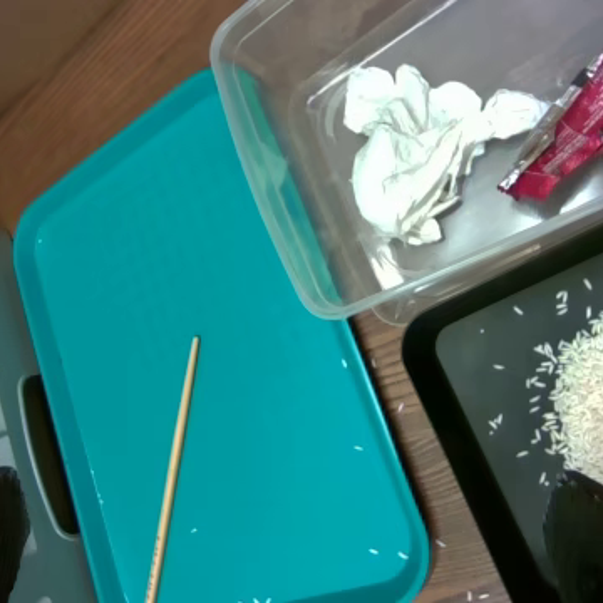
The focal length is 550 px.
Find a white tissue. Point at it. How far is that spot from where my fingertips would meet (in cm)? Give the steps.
Where the fingertips would meet: at (282, 498), depth ~ 9.5 cm
White tissue: at (427, 124), depth ~ 33.3 cm
Ahead = object depth - fingertip depth = 33.3 - 9.5 = 23.8 cm
Right of the fingertips ~ 8.9 cm
Down from the fingertips ~ -14.2 cm
Straight-line distance = sqrt(ahead**2 + right**2 + down**2) = sqrt(23.8**2 + 8.9**2 + (-14.2)**2) = 29.1 cm
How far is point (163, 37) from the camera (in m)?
0.471
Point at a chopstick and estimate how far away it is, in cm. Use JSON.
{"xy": [193, 360], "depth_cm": 43.7}
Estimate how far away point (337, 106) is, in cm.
37.7
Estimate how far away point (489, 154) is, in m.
0.324
